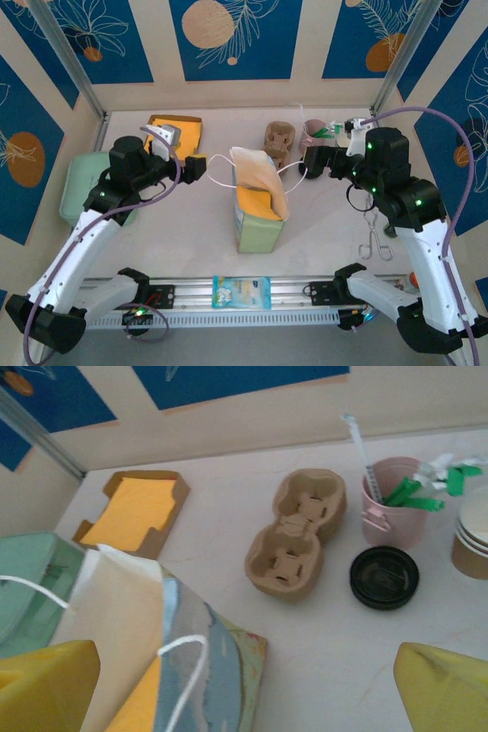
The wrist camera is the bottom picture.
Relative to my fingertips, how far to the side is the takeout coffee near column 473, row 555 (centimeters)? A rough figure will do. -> right by 27 cm
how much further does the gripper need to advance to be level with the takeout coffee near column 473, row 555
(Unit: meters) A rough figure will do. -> 0.25 m
